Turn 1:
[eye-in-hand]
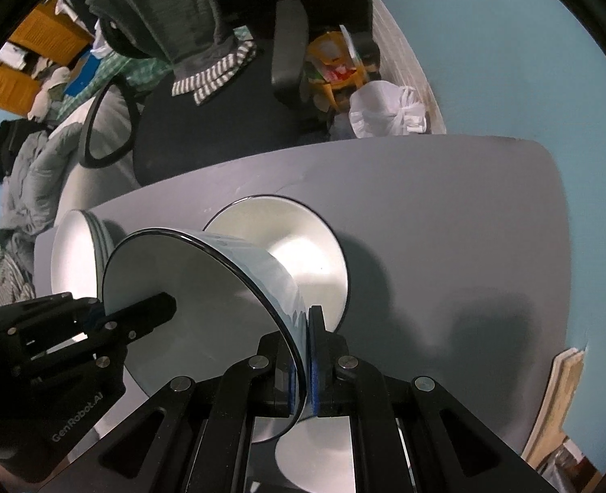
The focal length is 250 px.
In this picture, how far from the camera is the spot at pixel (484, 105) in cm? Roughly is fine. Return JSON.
{"value_cm": 26}
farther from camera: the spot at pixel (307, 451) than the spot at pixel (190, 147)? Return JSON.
{"value": false}
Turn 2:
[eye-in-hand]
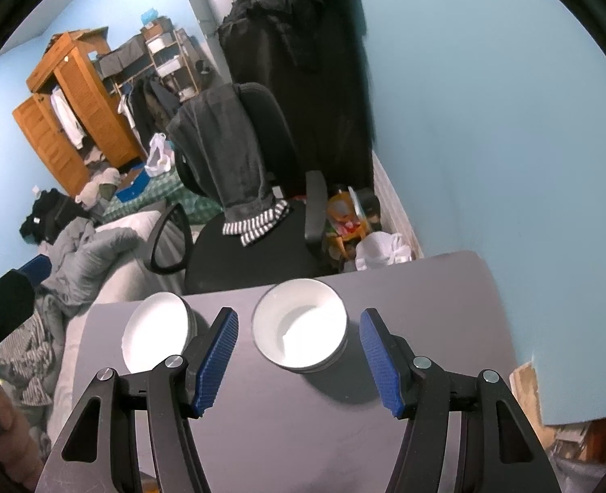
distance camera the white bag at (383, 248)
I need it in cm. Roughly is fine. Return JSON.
{"value_cm": 75}
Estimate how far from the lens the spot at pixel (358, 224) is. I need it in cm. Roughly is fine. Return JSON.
{"value_cm": 89}
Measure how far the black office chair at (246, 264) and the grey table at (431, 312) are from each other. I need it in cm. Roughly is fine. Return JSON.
{"value_cm": 54}
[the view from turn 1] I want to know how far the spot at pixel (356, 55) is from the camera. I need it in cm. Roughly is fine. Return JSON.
{"value_cm": 50}
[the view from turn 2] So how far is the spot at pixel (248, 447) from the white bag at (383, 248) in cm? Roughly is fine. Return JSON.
{"value_cm": 65}
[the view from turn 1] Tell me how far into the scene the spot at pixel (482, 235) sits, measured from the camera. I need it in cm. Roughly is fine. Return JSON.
{"value_cm": 17}
